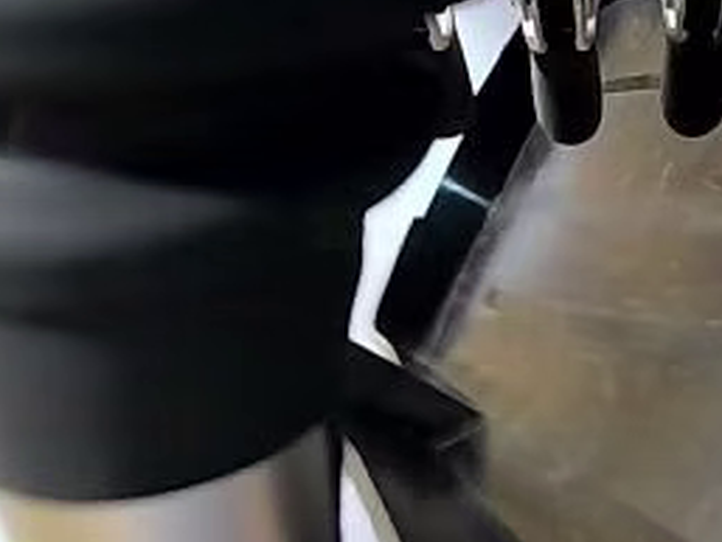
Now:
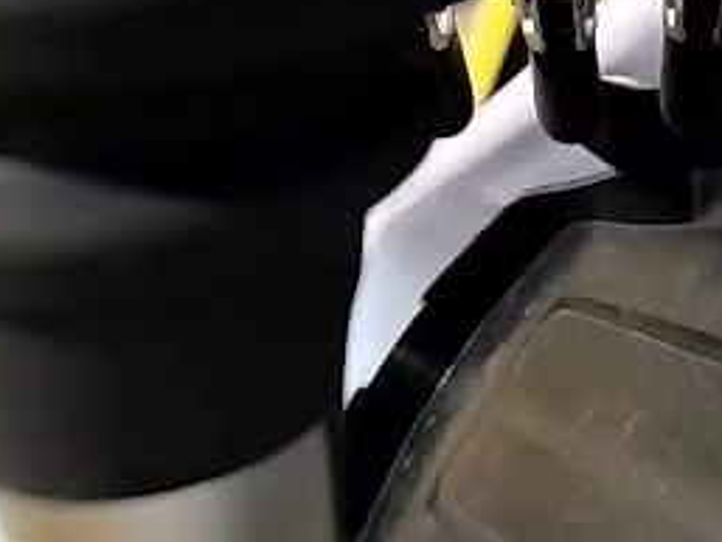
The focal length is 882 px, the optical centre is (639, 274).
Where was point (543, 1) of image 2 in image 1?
on the gripper
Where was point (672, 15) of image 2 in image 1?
on the gripper
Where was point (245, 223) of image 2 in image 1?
on the gripper
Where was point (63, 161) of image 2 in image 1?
on the gripper
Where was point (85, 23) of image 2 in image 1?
on the gripper
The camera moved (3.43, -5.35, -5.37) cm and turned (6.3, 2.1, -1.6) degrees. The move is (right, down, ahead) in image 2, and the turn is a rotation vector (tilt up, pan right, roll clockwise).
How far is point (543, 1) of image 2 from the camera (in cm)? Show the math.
In image 1: it moves with the camera, so can't triangulate
Estimated depth ≈ 13.9 cm
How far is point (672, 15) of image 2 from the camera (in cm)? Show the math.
In image 1: it moves with the camera, so can't triangulate
Estimated depth ≈ 14.4 cm
